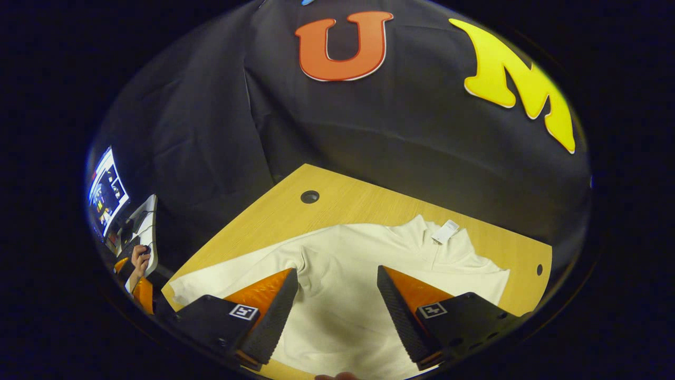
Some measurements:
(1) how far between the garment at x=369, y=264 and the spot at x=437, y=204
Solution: roughly 294 millimeters
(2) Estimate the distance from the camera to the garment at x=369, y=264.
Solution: roughly 307 millimeters
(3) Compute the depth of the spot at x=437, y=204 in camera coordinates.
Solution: roughly 439 millimeters
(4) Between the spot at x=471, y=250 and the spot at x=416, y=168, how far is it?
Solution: roughly 283 millimeters
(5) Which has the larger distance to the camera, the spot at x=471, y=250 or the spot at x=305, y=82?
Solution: the spot at x=305, y=82
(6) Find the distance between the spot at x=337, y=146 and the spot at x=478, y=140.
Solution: roughly 398 millimeters
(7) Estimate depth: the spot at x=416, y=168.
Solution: roughly 408 millimeters
